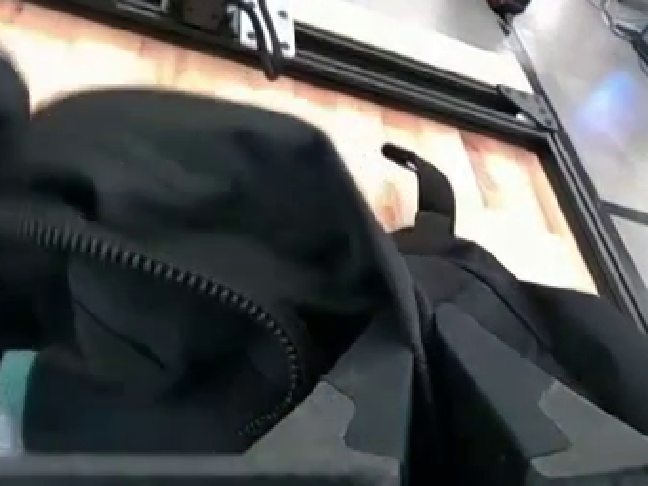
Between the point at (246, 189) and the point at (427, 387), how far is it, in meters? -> 0.059 meters or so.
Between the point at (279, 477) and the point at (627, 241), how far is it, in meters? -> 2.369 meters or so.
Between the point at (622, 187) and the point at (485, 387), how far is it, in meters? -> 2.614 meters or so.
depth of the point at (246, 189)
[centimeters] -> 12.9 centimeters, roughly.
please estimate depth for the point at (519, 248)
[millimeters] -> That's 528 millimeters.
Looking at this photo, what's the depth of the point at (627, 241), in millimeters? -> 2138 millimeters or so.
